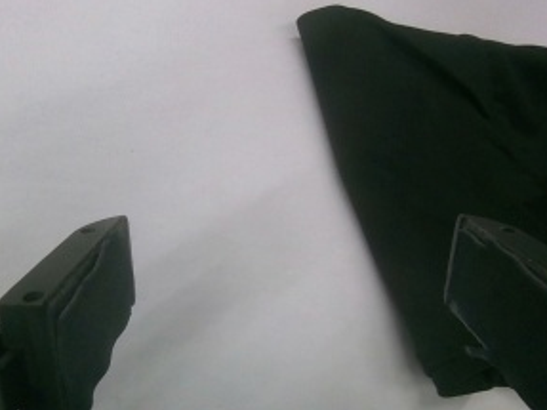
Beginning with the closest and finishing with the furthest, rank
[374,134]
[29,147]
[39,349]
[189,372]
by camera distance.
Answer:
[39,349] < [189,372] < [29,147] < [374,134]

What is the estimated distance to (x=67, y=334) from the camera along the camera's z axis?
0.214 feet

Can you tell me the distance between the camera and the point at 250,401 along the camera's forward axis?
5.27 inches

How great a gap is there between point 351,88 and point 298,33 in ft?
0.159

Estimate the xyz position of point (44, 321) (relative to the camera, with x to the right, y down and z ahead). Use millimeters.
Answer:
(-35, 18, 61)

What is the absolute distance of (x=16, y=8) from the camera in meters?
0.183

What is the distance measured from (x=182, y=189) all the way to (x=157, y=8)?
0.109 m

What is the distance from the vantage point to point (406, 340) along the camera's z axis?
6.44 inches

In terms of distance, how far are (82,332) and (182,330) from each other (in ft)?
0.229

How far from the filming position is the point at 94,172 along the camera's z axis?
15.6 centimetres

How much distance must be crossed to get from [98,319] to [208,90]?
5.52 inches

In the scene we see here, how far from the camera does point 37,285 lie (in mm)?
66

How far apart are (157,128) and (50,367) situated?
12.8cm

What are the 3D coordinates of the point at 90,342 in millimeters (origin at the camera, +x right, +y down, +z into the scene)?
(-34, 25, 74)

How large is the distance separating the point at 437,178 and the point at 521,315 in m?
0.139

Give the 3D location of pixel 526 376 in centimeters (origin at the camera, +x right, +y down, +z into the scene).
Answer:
(4.5, 3.1, 7.6)

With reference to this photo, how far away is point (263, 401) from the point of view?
13.5cm

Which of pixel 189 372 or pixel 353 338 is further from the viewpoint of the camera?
pixel 353 338

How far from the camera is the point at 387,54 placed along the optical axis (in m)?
0.238

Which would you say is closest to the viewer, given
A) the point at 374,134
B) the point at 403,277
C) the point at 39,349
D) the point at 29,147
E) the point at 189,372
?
the point at 39,349

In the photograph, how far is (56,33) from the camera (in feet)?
0.601

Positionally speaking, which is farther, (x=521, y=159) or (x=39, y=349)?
(x=521, y=159)

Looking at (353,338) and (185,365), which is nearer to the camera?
(185,365)
